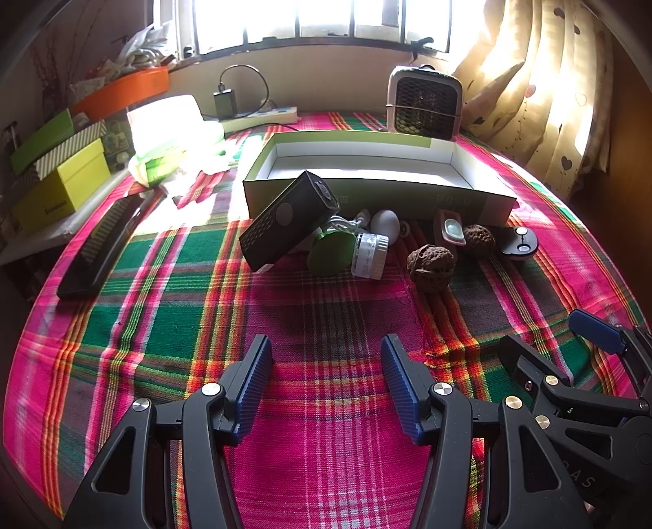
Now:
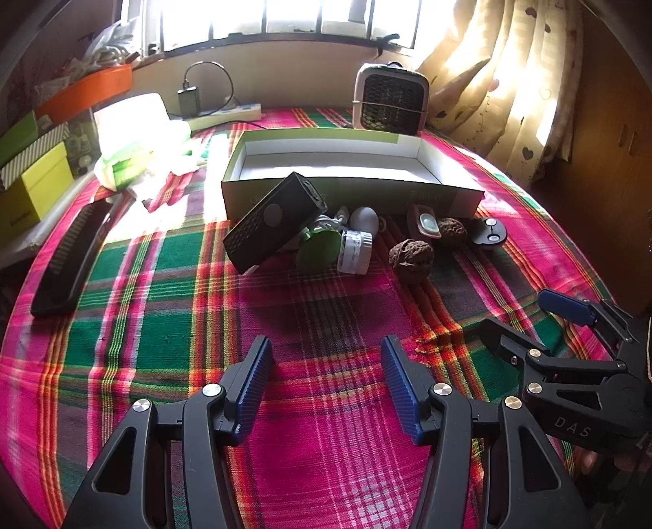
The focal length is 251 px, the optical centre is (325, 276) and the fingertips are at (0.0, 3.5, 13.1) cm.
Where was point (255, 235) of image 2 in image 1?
[268, 233]
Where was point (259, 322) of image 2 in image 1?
[265, 320]
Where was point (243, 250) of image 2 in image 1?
[256, 248]
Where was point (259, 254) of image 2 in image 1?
[271, 253]
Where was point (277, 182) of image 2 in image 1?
[291, 181]
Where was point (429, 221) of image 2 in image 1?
[454, 228]
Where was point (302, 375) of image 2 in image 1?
[300, 377]
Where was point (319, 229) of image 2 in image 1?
[332, 230]
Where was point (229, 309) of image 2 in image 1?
[239, 305]
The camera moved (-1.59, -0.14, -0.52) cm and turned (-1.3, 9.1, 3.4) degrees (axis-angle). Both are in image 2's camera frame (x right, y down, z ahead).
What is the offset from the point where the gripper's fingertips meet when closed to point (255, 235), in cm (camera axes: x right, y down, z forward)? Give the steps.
In image 1: (268, 233)
Lens distortion: small
Without the rotation = (268, 233) rotated by (1.3, -9.1, -3.4) degrees = (221, 230)
Disparity in x = 221 - 255 = -34 px
Pixels from centre = 221 - 325 = -104 px
Depth = (focal length · move right - pixels from centre · move ahead) / disparity = (251 · (-1.59) - (-104) · (-0.52)) / (-34) = (-399.09 - 54.08) / (-34) = -453.17 / (-34) = 13.3 cm
Right of the camera ≈ -3.8 cm
Down from the camera ≈ -2.3 cm
From the fingertips = (right, down, depth) - fingertips = (-3.8, -2.3, 13.3) - (0.0, 3.5, 13.1) = (-3.8, -5.8, 0.2) cm
Is that point where the fingertips would close? no
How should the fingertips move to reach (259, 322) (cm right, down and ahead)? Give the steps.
In image 1: (265, 320)
Lens distortion: small
Without the rotation = (265, 320) rotated by (1.3, -9.1, -3.4) degrees = (224, 321)
Disparity in x = 224 - 259 = -35 px
Pixels from centre = 224 - 325 = -101 px
Depth = (focal length · move right - pixels from centre · move ahead) / disparity = (251 · (-1.59) - (-101) · (-0.52)) / (-35) = (-399.09 - 52.52) / (-35) = -451.61 / (-35) = 12.9 cm
Right of the camera = (x - centre x) · depth / focal length = (259 - 325) · 12.9 / 251 = -3.4 cm
Down from the camera = (y - centre y) · depth / focal length = (322 - 276) · 12.9 / 251 = 2.4 cm
From the fingertips = (right, down, depth) - fingertips = (-3.4, 2.4, 12.9) - (0.0, 3.5, 13.1) = (-3.4, -1.1, -0.2) cm
Is that point where the fingertips would close? maybe
